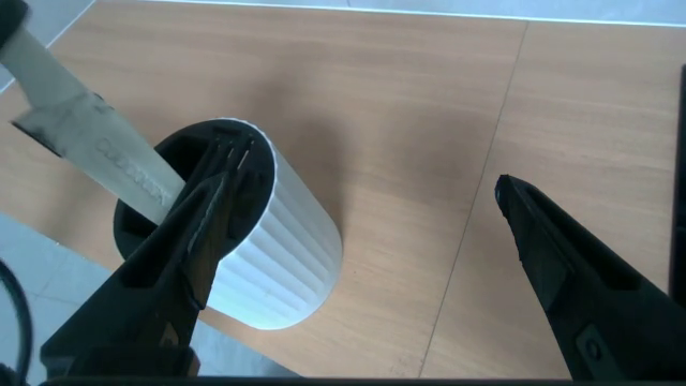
How much extra depth does point column 258, row 47 have over point column 571, row 208?
[A] 27.3 centimeters [B] 17.8 centimeters
-> A
Which has the lower depth value, point column 129, row 52 or point column 379, row 132?
[A] point column 379, row 132 [B] point column 129, row 52
-> A
Report the depth value at point column 435, row 223.
[A] 22.8 centimeters [B] 40.8 centimeters
-> B
Relative to the camera, is point column 376, row 82 farther off than point column 321, row 333?
[A] Yes [B] No
-> A
Point column 376, row 82 and point column 379, row 132: distance?
[A] 4.5 centimeters [B] 9.7 centimeters
-> B
Any idea how far point column 435, row 223 is from point column 129, row 52?
[A] 124.6 centimeters [B] 75.9 centimeters
-> B
